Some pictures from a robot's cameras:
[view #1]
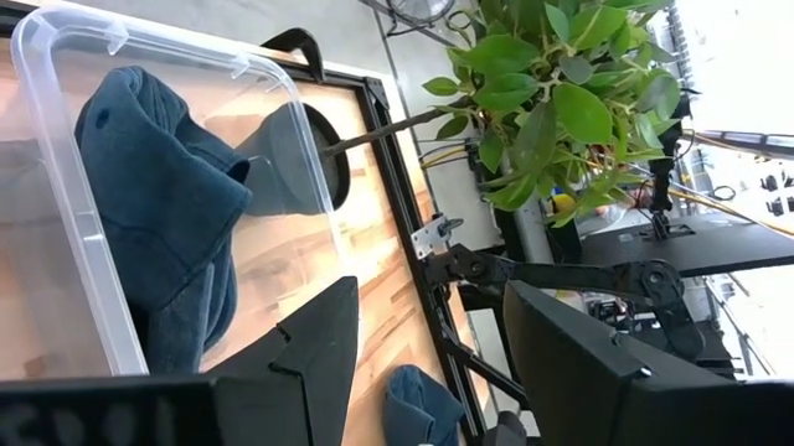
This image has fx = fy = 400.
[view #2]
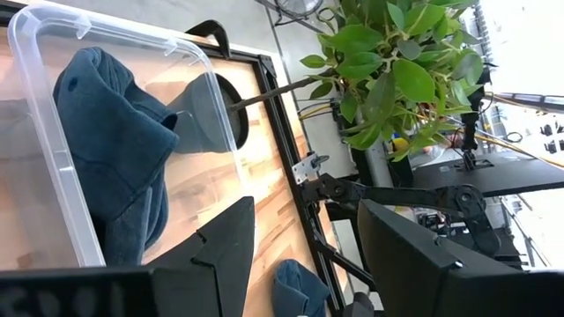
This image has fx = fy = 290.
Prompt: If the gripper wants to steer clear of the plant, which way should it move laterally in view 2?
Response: Left.

